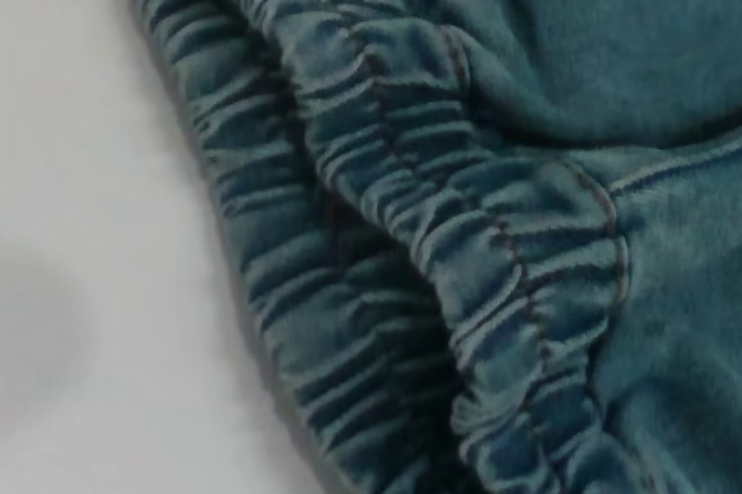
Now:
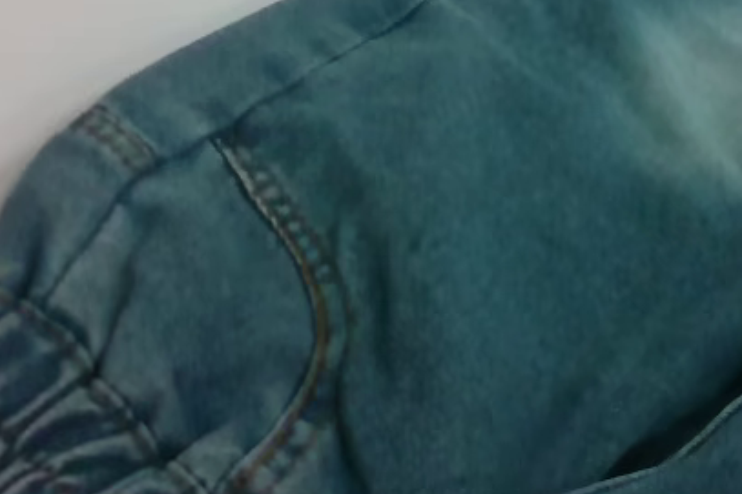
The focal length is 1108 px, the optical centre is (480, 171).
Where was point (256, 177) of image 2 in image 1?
out of view
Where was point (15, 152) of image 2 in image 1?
out of view
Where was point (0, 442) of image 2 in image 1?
out of view
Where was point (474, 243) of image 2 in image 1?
out of view
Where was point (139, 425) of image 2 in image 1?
out of view
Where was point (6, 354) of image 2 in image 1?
out of view
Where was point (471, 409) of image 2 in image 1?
out of view
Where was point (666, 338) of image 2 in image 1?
out of view
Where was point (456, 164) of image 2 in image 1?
out of view
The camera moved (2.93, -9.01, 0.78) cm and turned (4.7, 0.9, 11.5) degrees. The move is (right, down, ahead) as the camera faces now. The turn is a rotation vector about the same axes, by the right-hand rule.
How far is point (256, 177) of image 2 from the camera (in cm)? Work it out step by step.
Match in image 1: out of view, so can't triangulate
Estimated depth ≈ 30.9 cm
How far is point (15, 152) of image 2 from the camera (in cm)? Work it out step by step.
Match in image 1: out of view, so can't triangulate
Estimated depth ≈ 28.8 cm
